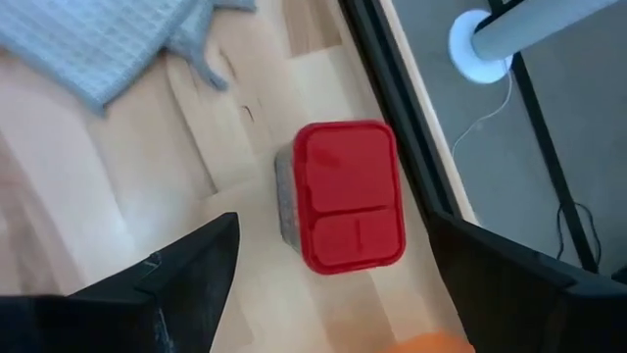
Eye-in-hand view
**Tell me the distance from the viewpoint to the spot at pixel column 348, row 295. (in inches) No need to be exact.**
Its depth is about 9in.

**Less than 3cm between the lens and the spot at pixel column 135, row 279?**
no

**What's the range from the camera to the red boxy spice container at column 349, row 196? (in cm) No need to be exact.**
14cm, roughly.

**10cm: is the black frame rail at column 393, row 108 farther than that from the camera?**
yes

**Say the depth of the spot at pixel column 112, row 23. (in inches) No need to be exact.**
Somewhere near 7in.

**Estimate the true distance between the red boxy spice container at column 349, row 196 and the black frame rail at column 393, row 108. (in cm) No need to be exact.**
It comes to 11cm.

